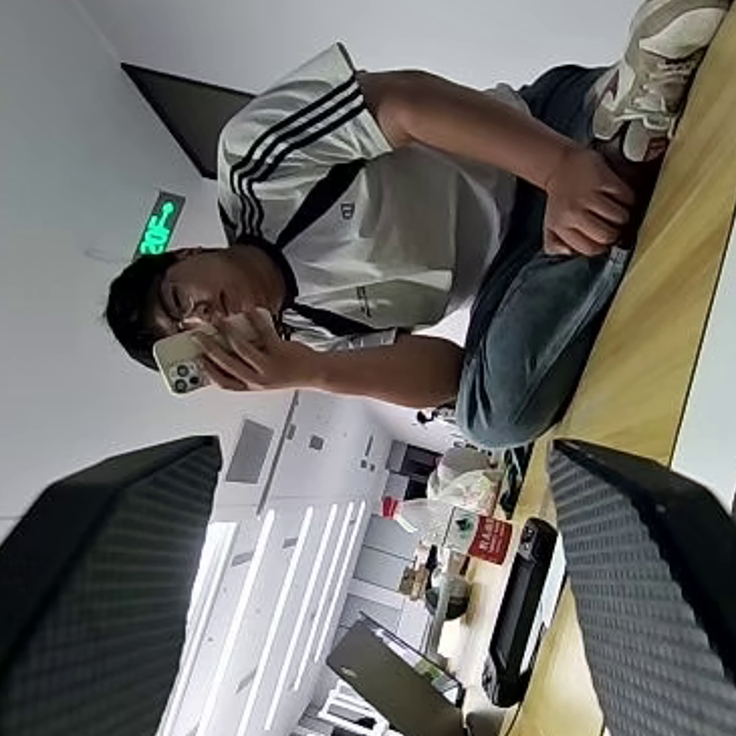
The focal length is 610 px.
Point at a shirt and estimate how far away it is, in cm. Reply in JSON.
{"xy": [402, 249], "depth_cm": 98.1}
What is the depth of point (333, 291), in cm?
102.3
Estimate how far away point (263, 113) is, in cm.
93.2
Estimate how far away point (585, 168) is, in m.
0.784
